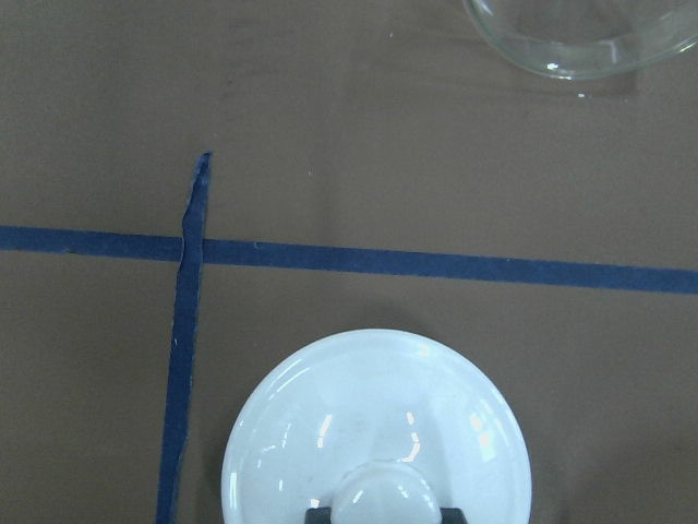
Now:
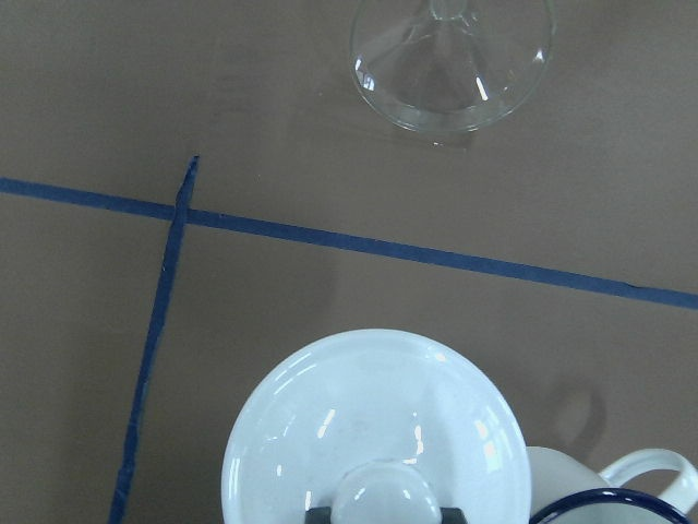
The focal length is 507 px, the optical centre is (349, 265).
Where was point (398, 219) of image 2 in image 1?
[538, 221]
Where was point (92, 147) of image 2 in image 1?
[37, 157]
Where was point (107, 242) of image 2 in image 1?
[78, 307]
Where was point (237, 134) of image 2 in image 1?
[267, 112]
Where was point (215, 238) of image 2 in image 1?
[251, 282]
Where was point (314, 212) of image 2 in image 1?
[404, 223]
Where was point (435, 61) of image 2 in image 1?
out of view
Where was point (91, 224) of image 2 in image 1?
[49, 280]
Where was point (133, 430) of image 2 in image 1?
out of view
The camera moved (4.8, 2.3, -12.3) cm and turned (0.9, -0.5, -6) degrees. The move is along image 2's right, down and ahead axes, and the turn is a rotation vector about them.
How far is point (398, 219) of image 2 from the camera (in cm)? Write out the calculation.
Same point in image 1: (538, 221)
Lens distortion: small
With the camera's turn undone = (538, 221) rotated by (-0.9, 0.5, 6) degrees = (546, 249)
Parallax in x = 546 − 398 = 148 px
Pixels from centre = 546 − 349 = 197 px
Depth = (focal length × move right − pixels from centre × move ahead) / parallax = (507 × 4.8 − 197 × (-12.3)) / 148 = (2433.6 − (-2423.1)) / 148 = 4856.7 / 148 = 32.8 cm
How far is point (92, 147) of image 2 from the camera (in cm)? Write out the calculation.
Same point in image 1: (37, 157)
Lens distortion: small
With the camera's turn undone = (37, 157) rotated by (-0.9, 0.5, 6) degrees = (57, 134)
Parallax in x = 57 − 92 = -35 px
Pixels from centre = 57 − 349 = -292 px
Depth = (focal length × move right − pixels from centre × move ahead) / parallax = (507 × 4.8 − (-292) × (-12.3)) / (-35) = (2433.6 − 3591.6) / (-35) = -1158 / (-35) = 33.1 cm
